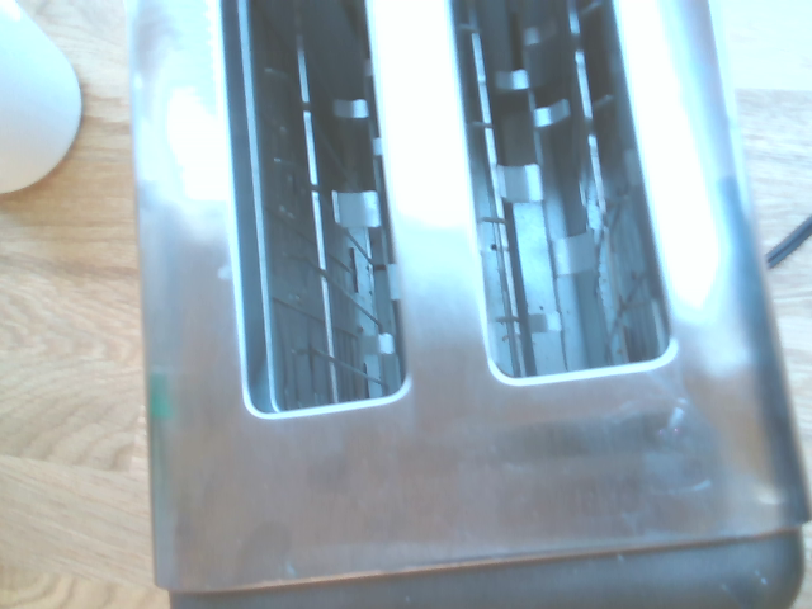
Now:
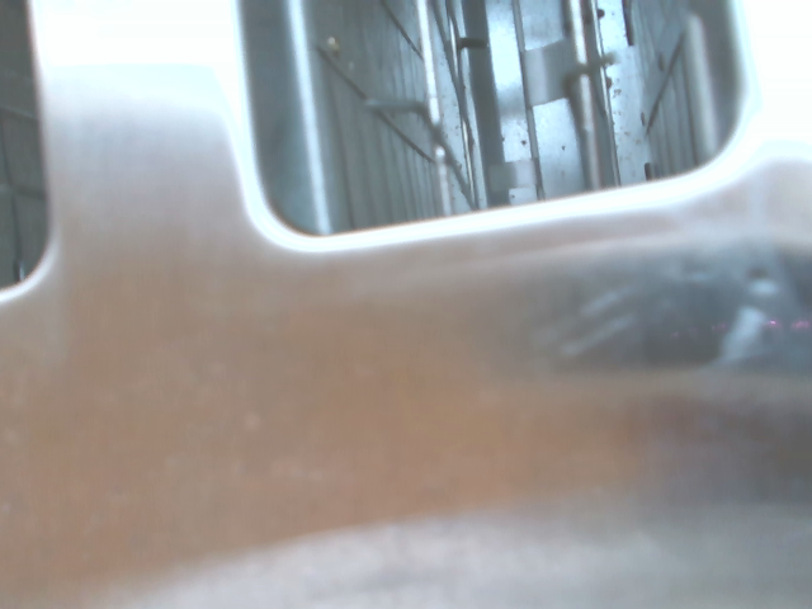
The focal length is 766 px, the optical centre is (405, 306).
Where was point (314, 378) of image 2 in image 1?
[517, 433]
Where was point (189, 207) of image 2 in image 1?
[467, 367]
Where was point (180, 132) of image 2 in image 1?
[463, 338]
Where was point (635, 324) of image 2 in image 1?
[638, 413]
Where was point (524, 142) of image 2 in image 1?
[542, 308]
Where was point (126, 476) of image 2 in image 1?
[439, 472]
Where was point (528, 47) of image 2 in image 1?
[545, 249]
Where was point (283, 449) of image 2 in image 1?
[505, 460]
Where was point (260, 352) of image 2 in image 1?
[495, 422]
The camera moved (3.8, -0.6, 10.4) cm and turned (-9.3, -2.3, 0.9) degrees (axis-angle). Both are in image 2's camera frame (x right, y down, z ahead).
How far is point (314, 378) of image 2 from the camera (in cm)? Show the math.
Match in image 1: (517, 433)
Lens distortion: small
Without the rotation = (517, 433) rotated by (9.3, 2.3, -0.9) degrees = (548, 306)
Disparity in x = 548 - 314 = 234 px
Pixels from centre = 548 - 405 = 143 px
Depth = (focal length * move right - pixels from centre * move ahead) / disparity = (766 * 3.8 - 143 * 10.4) / 234 = (2910.8 - 1487.2) / 234 = 1423.6 / 234 = 6.1 cm
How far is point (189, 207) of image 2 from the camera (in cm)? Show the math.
Match in image 1: (467, 367)
Lens distortion: small
Without the rotation = (467, 367) rotated by (9.3, 2.3, -0.9) degrees = (498, 241)
Disparity in x = 498 - 189 = 309 px
Pixels from centre = 498 - 405 = 93 px
Depth = (focal length * move right - pixels from centre * move ahead) / disparity = (766 * 3.8 - 93 * 10.4) / 309 = (2910.8 - 967.2) / 309 = 1943.6 / 309 = 6.3 cm
